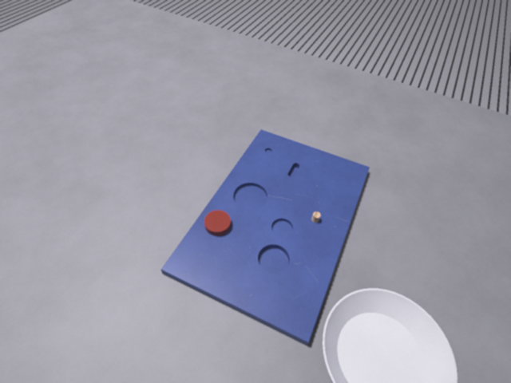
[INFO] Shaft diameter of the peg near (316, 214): 7 mm
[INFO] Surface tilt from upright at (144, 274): 90°
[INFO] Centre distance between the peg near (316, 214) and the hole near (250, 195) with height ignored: 71 mm
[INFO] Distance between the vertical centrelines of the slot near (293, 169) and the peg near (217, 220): 111 mm
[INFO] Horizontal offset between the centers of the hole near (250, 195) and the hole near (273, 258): 76 mm
